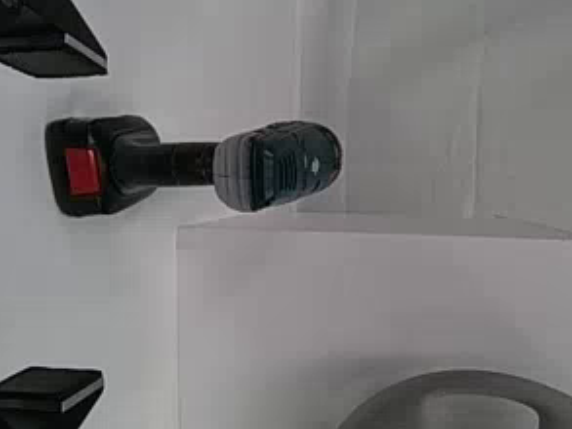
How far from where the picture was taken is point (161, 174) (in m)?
0.278

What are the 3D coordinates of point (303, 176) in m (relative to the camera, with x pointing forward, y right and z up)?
(0.252, 0.011, 0.023)

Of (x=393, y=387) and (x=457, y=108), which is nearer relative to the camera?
(x=393, y=387)

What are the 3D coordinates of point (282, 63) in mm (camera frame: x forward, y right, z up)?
(856, -7, 306)

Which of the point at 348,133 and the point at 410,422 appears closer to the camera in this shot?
the point at 410,422

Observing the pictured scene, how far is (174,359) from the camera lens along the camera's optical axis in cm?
44.0

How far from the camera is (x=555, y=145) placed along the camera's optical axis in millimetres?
874

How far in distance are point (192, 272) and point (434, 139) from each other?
2.264ft

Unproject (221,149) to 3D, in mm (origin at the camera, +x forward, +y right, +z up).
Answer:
(233, -35, 36)

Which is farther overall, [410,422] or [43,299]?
[410,422]

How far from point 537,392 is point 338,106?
77.8 cm

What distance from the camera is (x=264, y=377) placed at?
1.391 ft

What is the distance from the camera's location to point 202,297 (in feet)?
1.432

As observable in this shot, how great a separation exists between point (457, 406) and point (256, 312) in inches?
8.14

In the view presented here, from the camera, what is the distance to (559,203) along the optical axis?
2.878ft

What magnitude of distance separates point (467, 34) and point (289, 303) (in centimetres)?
79.2

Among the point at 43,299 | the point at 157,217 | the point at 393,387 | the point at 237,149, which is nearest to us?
the point at 237,149

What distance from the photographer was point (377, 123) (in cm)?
95.6

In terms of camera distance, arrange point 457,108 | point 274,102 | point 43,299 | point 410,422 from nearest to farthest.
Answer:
1. point 43,299
2. point 410,422
3. point 274,102
4. point 457,108

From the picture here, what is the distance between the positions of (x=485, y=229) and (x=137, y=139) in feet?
1.158

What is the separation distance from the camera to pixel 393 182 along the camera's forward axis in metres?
0.954

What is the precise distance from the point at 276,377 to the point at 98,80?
1.024ft

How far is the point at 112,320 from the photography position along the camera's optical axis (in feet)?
1.134
